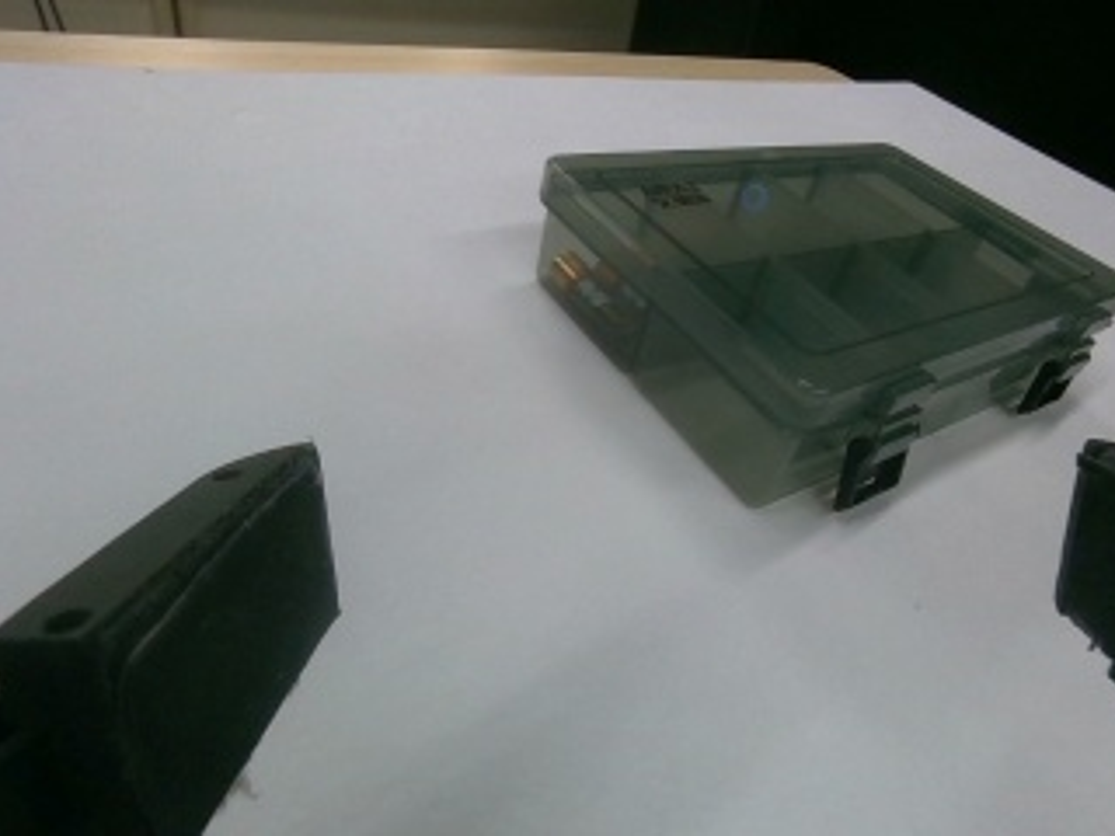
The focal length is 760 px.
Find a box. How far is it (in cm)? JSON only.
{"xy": [824, 304], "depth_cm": 22.9}
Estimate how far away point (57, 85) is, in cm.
30.3
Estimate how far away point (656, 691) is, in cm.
17.0
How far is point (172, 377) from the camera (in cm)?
20.3
